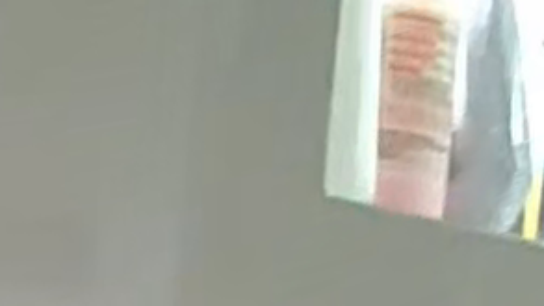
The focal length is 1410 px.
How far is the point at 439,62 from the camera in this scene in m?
0.770

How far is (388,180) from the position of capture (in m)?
0.780

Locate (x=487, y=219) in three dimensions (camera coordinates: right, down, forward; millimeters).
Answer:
(124, 38, 812)

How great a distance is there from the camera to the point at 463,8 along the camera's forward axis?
854 millimetres

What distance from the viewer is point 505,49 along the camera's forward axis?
0.834 meters

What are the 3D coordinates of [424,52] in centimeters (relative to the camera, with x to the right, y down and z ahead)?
(8.3, -5.4, 76.9)

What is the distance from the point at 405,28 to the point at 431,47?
1.7 cm

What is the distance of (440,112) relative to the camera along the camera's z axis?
2.532 ft

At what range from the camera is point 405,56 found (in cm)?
77.0

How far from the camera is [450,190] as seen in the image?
2.663 feet

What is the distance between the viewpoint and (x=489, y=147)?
81.4cm

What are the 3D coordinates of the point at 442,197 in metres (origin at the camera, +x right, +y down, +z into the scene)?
(0.097, 0.025, 0.801)

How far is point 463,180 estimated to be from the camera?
81.0cm
